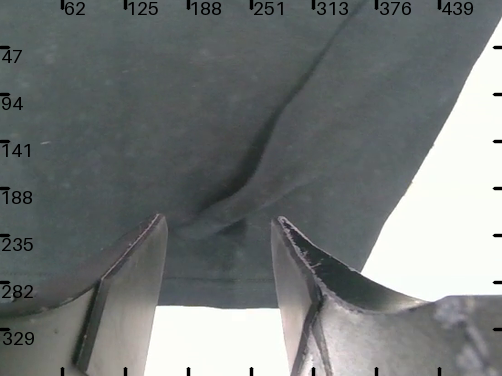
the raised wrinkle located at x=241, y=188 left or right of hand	Right.
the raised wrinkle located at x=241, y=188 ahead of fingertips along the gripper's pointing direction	3.1cm.
